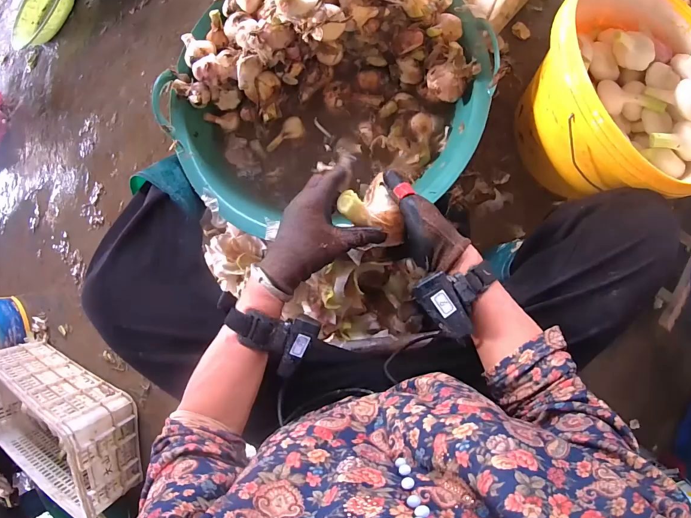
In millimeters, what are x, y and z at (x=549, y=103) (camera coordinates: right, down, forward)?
(283, -210, 421)

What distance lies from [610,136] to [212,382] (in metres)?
0.48

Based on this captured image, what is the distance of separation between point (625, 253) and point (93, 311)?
2.054 feet

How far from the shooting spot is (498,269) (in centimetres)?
46.1

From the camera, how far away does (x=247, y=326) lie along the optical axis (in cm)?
35.4

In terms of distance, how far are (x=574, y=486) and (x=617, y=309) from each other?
0.24 metres

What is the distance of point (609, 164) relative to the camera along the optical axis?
1.138ft

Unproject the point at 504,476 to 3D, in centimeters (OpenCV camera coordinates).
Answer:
(8.8, 12.5, 16.8)

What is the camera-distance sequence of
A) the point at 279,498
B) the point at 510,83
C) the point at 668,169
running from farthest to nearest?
the point at 510,83 > the point at 668,169 > the point at 279,498

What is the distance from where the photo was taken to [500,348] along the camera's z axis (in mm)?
347

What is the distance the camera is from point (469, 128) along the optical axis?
1.679 ft

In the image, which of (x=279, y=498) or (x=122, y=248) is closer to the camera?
(x=279, y=498)

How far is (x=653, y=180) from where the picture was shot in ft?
1.01

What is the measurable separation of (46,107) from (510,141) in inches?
55.63

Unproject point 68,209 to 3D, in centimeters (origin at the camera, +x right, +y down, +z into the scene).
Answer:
(-84.5, -13.0, 88.7)

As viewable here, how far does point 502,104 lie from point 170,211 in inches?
24.90

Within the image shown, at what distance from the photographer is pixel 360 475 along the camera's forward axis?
0.675 feet

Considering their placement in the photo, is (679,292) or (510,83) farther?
(510,83)

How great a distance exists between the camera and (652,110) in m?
0.36

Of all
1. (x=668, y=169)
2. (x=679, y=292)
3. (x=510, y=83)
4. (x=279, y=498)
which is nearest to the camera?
(x=279, y=498)

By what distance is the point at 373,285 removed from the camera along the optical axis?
633 mm

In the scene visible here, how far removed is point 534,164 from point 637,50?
11.66 inches

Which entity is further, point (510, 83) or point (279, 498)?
point (510, 83)
